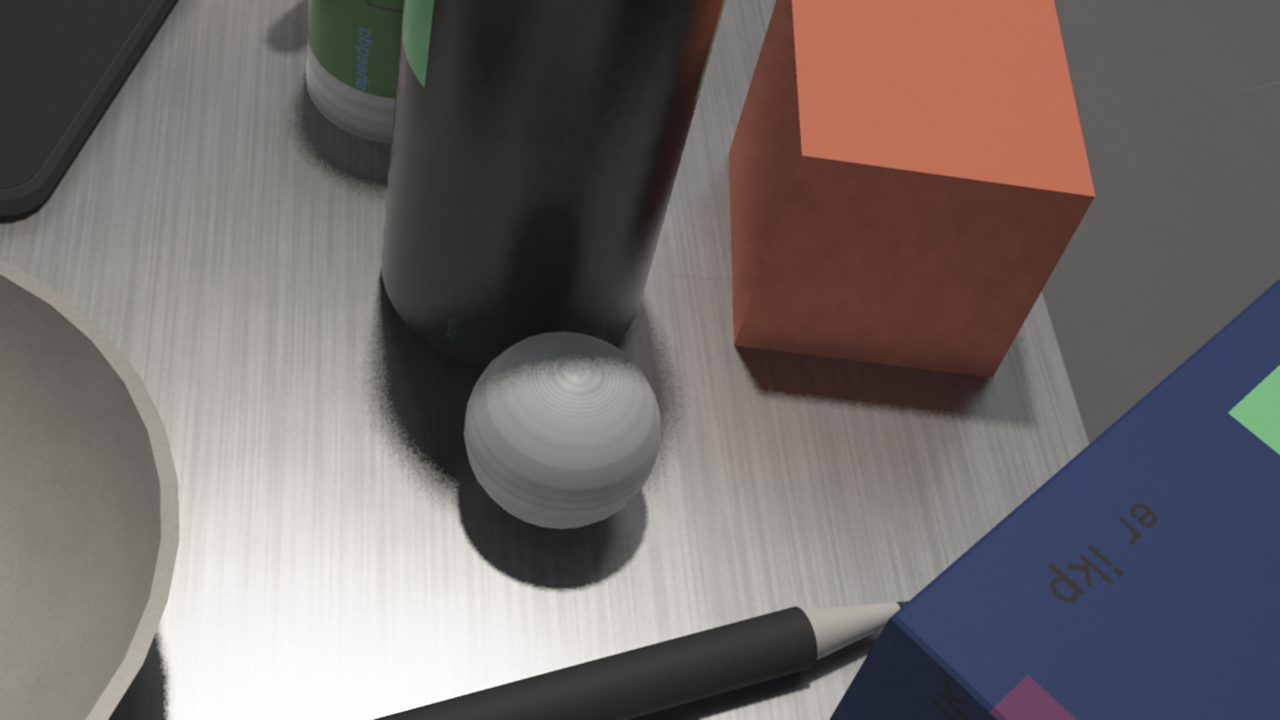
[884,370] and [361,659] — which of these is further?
[884,370]

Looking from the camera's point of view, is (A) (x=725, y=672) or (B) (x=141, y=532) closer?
(B) (x=141, y=532)

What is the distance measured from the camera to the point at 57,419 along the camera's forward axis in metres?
0.316

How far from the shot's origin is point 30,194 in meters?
0.375

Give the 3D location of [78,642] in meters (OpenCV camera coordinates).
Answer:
(-0.099, 0.050, 0.300)

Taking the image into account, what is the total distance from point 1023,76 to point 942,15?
2.4 centimetres

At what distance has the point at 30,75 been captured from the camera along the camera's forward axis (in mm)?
394

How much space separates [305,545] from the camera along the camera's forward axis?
0.340m

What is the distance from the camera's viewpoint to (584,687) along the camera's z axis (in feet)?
1.044

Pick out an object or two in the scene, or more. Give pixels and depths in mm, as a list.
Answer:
- ball (562, 430): 325 mm

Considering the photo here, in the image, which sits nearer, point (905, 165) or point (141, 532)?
point (141, 532)

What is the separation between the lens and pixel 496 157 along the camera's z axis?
1.047ft

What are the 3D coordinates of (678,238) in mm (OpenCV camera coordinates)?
(9, -29, 410)

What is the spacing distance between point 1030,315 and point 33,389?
23.1 centimetres

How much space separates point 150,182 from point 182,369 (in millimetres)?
55

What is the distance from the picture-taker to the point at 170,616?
326 mm

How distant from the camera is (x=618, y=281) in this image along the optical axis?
0.356 meters

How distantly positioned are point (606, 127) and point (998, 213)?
93mm
